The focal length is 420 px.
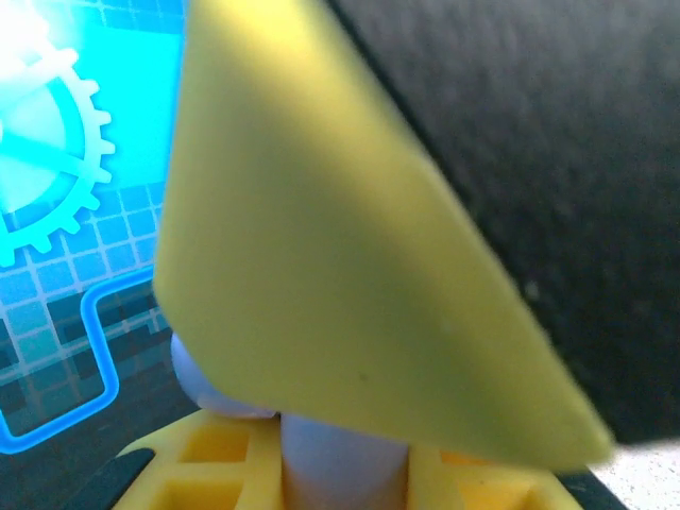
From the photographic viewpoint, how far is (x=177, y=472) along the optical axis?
61mm

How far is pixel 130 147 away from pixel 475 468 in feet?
1.876

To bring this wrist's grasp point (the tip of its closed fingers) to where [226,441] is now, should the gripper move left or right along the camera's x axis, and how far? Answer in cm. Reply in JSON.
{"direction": "left", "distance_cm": 2.0}

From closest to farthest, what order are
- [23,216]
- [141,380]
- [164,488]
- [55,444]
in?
[164,488] → [23,216] → [55,444] → [141,380]

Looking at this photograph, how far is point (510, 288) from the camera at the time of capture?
35 millimetres

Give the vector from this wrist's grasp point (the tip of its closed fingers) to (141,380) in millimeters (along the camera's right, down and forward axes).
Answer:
(-267, 136, 458)

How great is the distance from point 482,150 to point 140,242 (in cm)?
57.7

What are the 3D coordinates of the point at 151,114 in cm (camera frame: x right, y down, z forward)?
(-25.0, -18.6, 54.5)

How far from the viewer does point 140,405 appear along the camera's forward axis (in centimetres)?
55.1

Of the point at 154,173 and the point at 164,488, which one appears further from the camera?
the point at 154,173

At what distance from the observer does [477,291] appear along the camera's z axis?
0.114ft

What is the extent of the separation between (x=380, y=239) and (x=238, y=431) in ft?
0.165

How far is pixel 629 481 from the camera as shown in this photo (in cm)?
46.9

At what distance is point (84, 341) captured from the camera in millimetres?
496

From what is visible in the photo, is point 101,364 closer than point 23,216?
No

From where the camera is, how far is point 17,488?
452 mm

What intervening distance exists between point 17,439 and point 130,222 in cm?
27.0

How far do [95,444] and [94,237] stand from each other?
0.846 ft

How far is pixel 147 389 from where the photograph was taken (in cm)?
55.7

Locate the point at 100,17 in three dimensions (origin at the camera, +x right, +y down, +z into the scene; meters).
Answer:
(-0.287, -0.284, 0.491)

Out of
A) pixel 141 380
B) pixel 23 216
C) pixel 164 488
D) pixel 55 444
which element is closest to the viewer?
pixel 164 488

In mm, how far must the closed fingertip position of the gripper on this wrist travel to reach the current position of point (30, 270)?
497

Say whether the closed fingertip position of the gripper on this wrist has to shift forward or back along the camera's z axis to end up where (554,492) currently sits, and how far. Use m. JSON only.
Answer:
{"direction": "back", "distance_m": 0.037}

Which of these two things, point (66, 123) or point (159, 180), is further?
point (159, 180)

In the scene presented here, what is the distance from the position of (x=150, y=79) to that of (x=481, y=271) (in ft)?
2.019

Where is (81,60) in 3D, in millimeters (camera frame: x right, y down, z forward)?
(-302, -227, 478)

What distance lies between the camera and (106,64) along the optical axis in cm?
49.9
